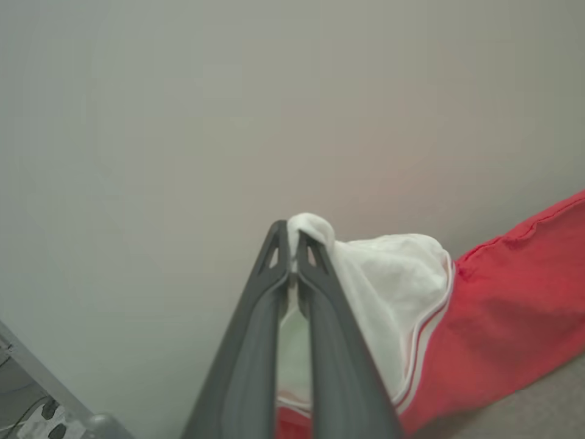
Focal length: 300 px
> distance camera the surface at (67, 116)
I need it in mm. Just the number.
292
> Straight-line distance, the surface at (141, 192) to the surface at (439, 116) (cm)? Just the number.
38.9
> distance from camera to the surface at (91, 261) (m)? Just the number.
0.357
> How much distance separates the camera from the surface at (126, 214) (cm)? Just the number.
34.5
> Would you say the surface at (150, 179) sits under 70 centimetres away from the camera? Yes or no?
yes
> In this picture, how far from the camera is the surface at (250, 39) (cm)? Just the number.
30.6
